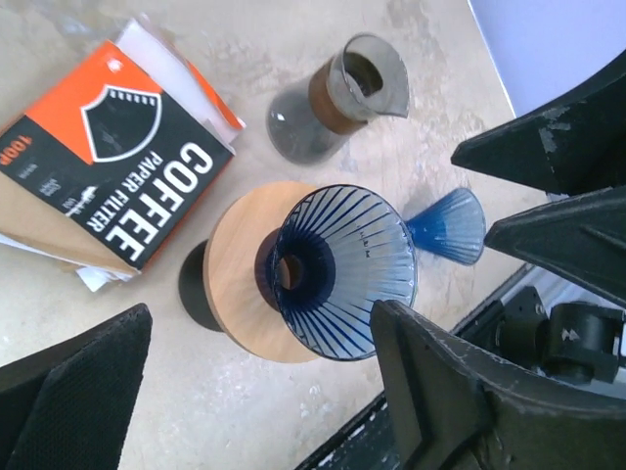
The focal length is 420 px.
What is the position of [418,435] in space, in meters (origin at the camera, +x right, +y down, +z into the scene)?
(0.026, 0.050, 0.106)

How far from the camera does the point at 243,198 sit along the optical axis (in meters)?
0.266

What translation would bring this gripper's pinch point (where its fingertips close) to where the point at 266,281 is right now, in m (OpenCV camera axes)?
(-0.014, 0.004, 0.117)

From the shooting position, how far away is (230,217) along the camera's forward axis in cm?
25.9

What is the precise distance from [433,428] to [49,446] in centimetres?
8.1

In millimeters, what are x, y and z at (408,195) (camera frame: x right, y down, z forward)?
(120, -50, 540)

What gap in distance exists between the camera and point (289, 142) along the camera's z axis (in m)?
0.433

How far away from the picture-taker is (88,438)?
0.095 metres

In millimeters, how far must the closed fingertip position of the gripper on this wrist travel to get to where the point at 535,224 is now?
111

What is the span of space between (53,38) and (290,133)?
0.225 m

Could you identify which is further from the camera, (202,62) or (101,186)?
(202,62)

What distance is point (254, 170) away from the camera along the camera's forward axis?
16.98 inches

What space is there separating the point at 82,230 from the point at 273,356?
0.165m

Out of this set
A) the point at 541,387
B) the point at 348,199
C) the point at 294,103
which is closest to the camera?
the point at 541,387

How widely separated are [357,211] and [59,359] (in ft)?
0.595

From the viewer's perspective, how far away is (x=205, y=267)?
0.831 ft

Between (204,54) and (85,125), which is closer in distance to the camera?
(85,125)

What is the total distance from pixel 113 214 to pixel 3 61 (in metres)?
0.163

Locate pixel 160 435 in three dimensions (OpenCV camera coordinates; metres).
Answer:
(-0.130, 0.171, 0.350)

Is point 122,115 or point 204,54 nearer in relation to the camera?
point 122,115

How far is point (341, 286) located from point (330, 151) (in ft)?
0.671

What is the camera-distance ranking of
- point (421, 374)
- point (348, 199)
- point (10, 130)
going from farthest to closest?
point (10, 130) → point (348, 199) → point (421, 374)

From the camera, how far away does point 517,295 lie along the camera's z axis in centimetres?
61.5

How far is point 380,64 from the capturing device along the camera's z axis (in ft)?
1.211

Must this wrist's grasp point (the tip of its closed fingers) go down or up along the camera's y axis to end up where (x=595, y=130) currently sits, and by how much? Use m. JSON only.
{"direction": "up", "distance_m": 0.082}

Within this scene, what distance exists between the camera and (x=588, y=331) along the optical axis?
45.3 cm

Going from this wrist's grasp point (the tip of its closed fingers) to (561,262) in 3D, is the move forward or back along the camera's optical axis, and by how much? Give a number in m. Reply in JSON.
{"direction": "forward", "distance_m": 0.029}
